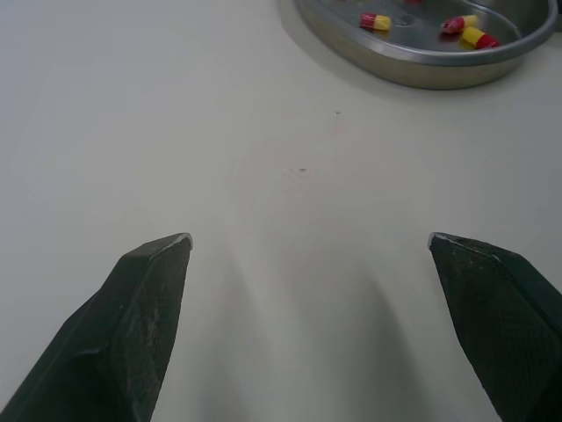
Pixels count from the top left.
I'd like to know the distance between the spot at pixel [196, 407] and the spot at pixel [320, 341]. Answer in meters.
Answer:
~0.043 meters
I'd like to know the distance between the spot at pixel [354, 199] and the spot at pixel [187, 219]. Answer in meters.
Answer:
~0.068 meters
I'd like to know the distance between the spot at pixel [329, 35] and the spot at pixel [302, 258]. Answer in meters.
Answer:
~0.135 meters
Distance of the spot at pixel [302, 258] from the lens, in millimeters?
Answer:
~131 millimeters
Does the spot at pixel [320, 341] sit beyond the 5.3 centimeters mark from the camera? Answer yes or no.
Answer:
yes
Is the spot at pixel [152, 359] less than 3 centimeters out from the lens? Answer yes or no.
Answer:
no
